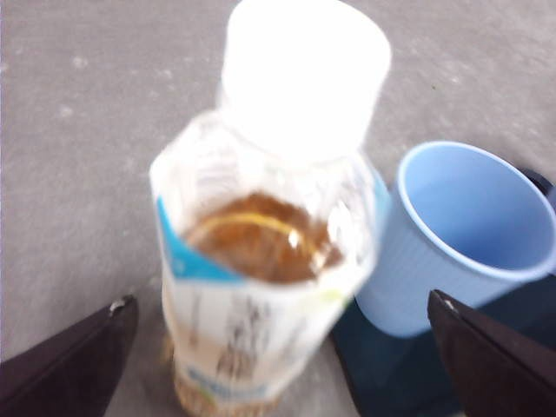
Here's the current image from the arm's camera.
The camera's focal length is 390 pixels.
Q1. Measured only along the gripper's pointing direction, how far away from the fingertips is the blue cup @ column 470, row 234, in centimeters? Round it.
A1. 12cm

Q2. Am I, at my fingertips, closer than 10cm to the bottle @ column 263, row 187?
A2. Yes

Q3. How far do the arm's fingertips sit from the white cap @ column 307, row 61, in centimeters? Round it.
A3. 7cm

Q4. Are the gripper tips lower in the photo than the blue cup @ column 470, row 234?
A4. Yes

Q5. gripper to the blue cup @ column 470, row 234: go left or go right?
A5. Right

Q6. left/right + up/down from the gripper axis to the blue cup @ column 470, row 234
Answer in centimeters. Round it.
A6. Right 11cm, down 3cm

